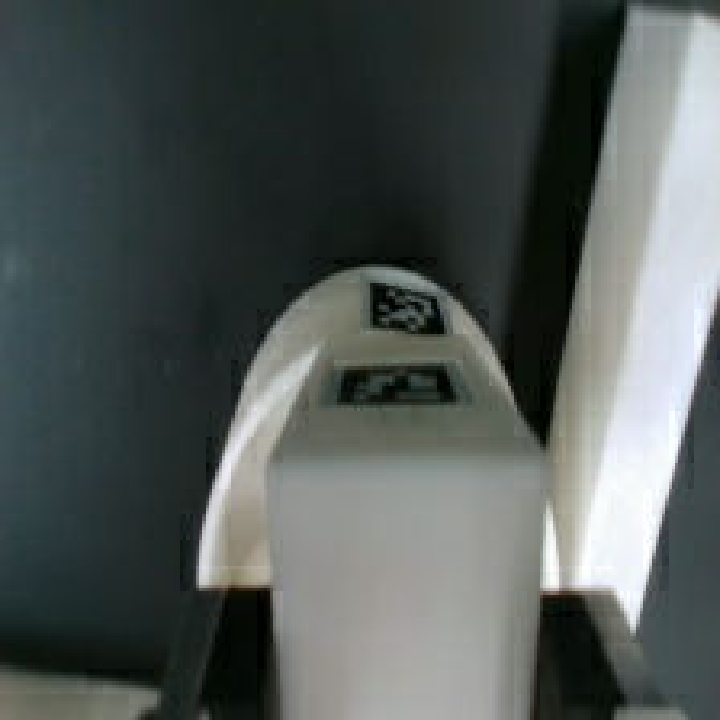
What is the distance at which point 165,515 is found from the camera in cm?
16.8

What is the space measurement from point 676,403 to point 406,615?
0.095 metres

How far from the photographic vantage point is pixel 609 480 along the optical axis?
5.29 inches

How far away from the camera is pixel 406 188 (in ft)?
0.481

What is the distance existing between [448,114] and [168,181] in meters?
0.080

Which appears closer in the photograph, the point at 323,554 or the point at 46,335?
the point at 323,554

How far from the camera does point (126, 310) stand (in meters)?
0.152

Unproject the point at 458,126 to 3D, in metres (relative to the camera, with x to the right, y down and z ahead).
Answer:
(0.026, -0.036, 0.143)

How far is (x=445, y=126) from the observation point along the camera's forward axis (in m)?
0.143

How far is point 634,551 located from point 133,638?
0.162m

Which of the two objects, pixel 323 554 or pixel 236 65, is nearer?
pixel 323 554

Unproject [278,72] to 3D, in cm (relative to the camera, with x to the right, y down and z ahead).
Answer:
(-2.4, -4.3, 13.9)

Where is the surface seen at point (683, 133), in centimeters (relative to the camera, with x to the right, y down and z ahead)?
(7.2, -2.8, 11.5)

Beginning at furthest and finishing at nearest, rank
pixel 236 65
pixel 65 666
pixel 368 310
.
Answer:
pixel 65 666
pixel 236 65
pixel 368 310

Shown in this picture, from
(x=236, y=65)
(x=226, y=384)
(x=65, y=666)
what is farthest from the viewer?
(x=65, y=666)

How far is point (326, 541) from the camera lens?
69 millimetres

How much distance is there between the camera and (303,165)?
0.474ft

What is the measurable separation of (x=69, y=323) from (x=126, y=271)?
0.068 feet

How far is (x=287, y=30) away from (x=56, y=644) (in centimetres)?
14.3

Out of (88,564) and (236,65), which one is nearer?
(236,65)

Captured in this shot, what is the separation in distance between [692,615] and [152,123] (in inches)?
8.00

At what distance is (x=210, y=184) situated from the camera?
14.5 cm

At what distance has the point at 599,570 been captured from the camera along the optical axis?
0.141m
